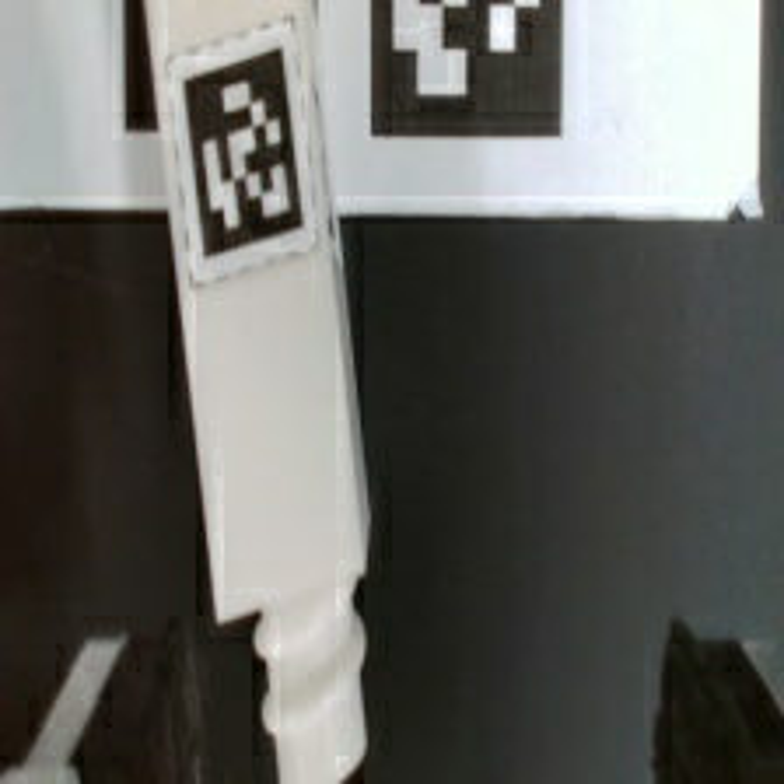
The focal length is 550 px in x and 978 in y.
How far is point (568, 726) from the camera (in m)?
0.145
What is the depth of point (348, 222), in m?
0.141
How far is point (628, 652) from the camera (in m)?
0.145
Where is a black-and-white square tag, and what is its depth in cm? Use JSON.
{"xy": [243, 166], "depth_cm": 10.4}
